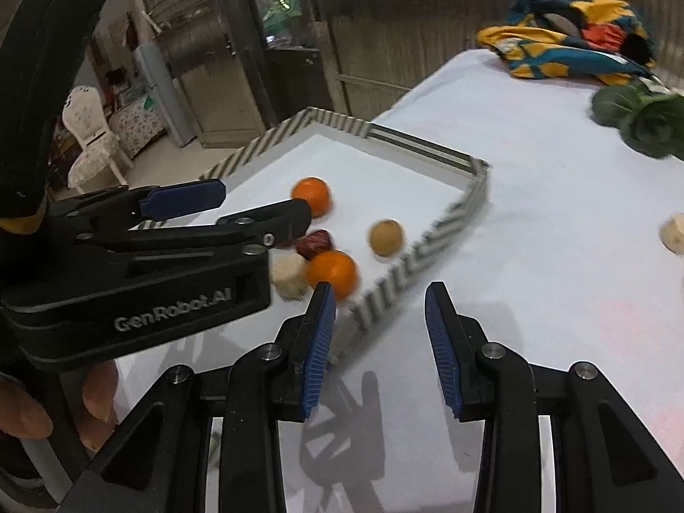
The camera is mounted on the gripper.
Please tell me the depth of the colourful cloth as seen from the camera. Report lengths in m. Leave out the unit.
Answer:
0.351
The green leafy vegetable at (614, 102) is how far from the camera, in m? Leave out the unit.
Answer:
0.284
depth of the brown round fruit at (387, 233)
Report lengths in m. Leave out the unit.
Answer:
0.211
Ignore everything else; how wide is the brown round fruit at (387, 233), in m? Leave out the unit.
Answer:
0.024
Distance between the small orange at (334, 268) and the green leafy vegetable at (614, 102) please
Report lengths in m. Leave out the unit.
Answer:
0.372
